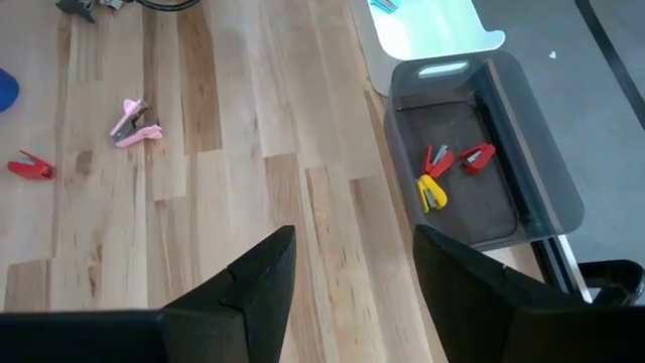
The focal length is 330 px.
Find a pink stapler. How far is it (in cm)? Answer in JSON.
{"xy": [126, 134], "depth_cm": 36.2}
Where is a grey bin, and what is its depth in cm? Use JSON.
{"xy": [462, 105], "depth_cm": 40.7}
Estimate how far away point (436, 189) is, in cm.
34.7
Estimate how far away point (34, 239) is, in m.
0.332
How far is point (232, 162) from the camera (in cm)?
37.0
